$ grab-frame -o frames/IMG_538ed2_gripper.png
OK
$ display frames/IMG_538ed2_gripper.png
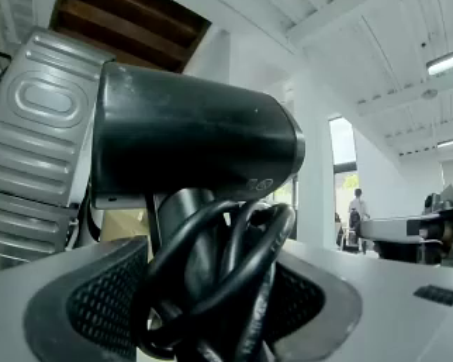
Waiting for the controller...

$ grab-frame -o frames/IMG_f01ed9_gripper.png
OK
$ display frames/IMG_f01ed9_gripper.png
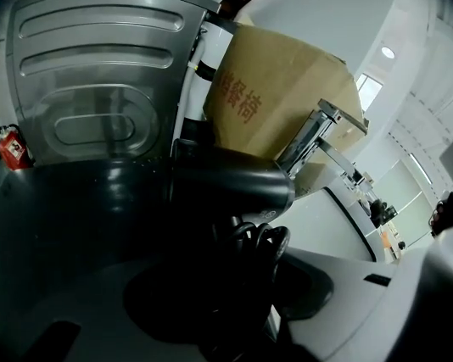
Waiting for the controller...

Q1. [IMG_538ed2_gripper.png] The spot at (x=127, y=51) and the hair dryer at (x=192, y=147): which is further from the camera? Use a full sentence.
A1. Between the spot at (x=127, y=51) and the hair dryer at (x=192, y=147), the more distant from the lens is the spot at (x=127, y=51).

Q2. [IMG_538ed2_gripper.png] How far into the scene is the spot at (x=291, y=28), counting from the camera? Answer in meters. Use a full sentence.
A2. Seen from the camera, the spot at (x=291, y=28) lies at a depth of 1.73 metres.

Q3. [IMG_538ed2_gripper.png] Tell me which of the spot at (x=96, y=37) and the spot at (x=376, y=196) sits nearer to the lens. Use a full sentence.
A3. Looking at the spot at (x=96, y=37) and the spot at (x=376, y=196), what sits nearer the lens is the spot at (x=96, y=37).

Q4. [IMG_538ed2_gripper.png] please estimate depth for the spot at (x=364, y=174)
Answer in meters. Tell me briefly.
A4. The depth of the spot at (x=364, y=174) is 5.10 metres.

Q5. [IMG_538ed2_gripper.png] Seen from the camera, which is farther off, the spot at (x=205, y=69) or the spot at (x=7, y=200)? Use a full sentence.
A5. Given the spot at (x=205, y=69) and the spot at (x=7, y=200), the farther one from the lens is the spot at (x=205, y=69).

